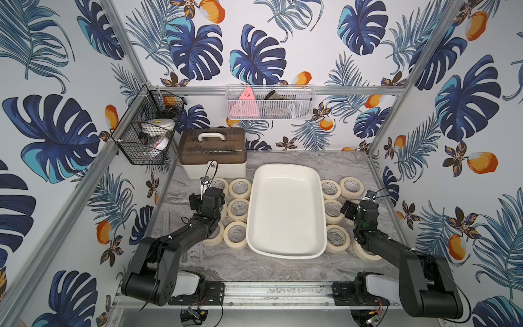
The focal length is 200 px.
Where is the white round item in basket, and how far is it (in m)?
(156, 127), 0.804 m
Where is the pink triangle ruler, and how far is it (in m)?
(246, 107), 0.886 m
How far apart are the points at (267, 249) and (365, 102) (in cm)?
85.1
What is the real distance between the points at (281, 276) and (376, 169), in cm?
84.8
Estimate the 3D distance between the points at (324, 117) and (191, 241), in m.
0.886
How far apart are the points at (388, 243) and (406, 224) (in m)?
0.507
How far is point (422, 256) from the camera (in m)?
0.475
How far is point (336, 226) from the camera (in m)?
0.909
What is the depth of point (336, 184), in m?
1.044
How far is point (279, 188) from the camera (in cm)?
106.3
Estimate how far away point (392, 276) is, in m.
0.802
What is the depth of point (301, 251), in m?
0.861
